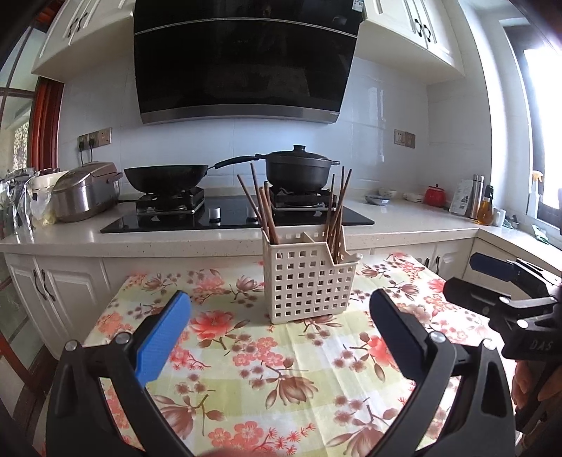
Question: Along the viewing direction, how far away is the surface at (384,187) (centimeters)? A rough figure will do.
Answer: 114cm

Question: please estimate depth for the surface at (257,75)
(Unit: centimeters) A rough figure will do.
Answer: 70cm

Question: From where this photo was taken, how far away is the surface at (350,139) (centimeters)? A rough figure will do.
Answer: 103cm

Question: The surface at (185,234) — depth (centimeters)? A rough figure will do.
Answer: 48cm

Question: Which sits in front relative to the camera, the surface at (377,346) or the surface at (381,60)?
Answer: the surface at (377,346)

Question: How far is the surface at (427,225) from me, looking through this camera (centimeters)? A rough figure will do.
Answer: 61cm

Question: Quick check: how far is the surface at (350,139) from the surface at (257,75) (centimeters)? A rough figure will do.
Answer: 58cm

